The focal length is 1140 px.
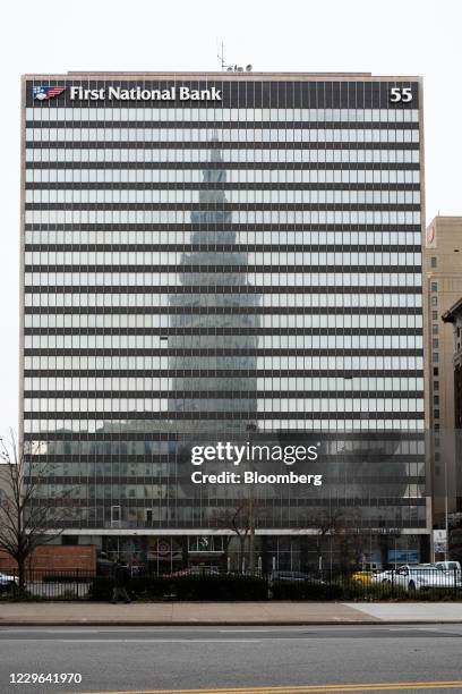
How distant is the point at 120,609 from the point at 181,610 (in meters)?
1.97

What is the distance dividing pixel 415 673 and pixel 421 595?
2287cm

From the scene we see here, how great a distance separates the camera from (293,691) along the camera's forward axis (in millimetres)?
17328

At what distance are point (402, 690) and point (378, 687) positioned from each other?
40cm

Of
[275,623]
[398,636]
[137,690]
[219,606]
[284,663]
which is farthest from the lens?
[219,606]

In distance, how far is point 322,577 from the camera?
49.1 m

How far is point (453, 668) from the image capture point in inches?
787

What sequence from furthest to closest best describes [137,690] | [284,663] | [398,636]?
[398,636] → [284,663] → [137,690]

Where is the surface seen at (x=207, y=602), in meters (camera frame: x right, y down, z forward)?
(-0.83, 9.08, 40.44)

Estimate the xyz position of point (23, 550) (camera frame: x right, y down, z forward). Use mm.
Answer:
(-9115, 8916, 49906)

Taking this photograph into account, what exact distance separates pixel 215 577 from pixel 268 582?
6.44 feet

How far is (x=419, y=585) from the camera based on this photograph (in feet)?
150

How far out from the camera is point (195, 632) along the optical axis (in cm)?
2945

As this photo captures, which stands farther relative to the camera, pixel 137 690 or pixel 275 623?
pixel 275 623

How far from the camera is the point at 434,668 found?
65.7 ft

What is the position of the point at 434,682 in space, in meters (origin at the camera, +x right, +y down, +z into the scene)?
(3.27, 5.38, 18.30)

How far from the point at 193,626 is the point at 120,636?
16.6 feet

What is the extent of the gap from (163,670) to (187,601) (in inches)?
834

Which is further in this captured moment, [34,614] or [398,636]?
[34,614]

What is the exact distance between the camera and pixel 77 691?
56.6 feet

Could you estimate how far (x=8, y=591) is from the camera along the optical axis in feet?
137

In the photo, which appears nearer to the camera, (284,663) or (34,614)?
(284,663)

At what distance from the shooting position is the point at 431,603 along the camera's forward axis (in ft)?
132
